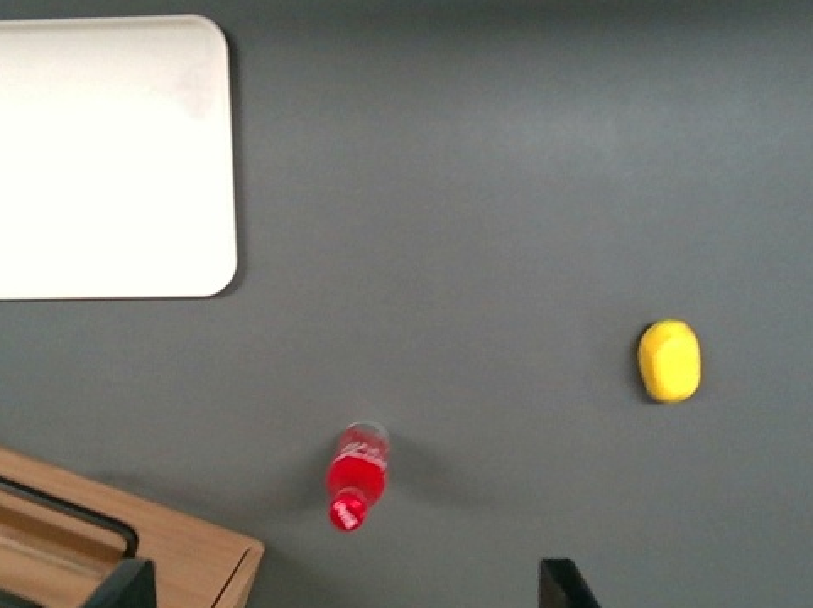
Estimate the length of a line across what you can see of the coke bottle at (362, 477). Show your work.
Physical span ≈ 5.0 cm
Edges: (326, 475), (385, 479)
Apparent span = sqrt((385 - 326)^2 + (479 - 475)^2) = 59 px
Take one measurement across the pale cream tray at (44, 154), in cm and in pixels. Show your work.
Physical span ≈ 27.1 cm
Edges: (36, 21), (44, 299)
Apparent span = sqrt((44 - 36)^2 + (299 - 21)^2) = 278 px
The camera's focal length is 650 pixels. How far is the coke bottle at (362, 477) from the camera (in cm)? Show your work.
Depth = focal length * physical span / apparent span = 650 * 5.0 / 59 = 55.1 cm
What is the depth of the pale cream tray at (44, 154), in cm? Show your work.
Depth = focal length * physical span / apparent span = 650 * 27.1 / 278 = 63.4 cm
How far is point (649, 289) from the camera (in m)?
0.646
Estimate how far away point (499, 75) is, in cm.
62.1
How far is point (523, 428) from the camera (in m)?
0.669
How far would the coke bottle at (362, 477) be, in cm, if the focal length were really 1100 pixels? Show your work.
Depth = focal length * physical span / apparent span = 1100 * 5.0 / 59 = 93.2 cm
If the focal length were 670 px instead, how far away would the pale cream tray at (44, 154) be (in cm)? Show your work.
Depth = focal length * physical span / apparent span = 670 * 27.1 / 278 = 65.3 cm
